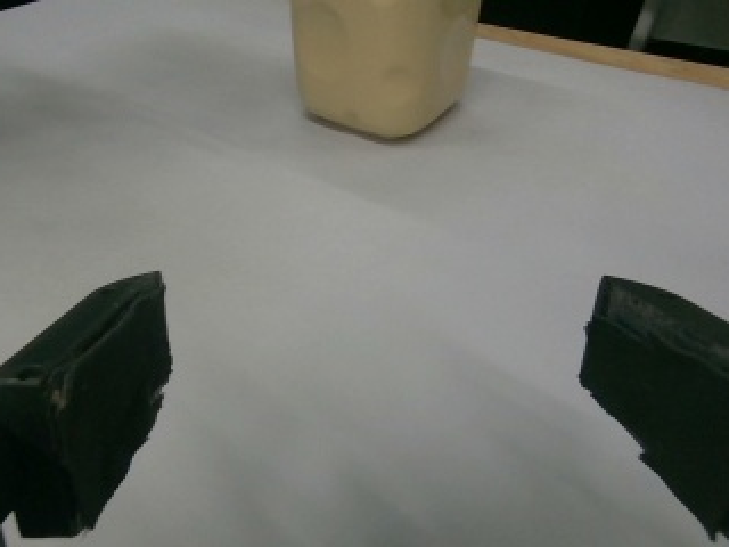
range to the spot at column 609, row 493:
14.0 cm
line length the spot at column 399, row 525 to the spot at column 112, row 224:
17.9 cm
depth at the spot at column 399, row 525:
13.2 cm
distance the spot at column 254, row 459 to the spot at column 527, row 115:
25.2 cm
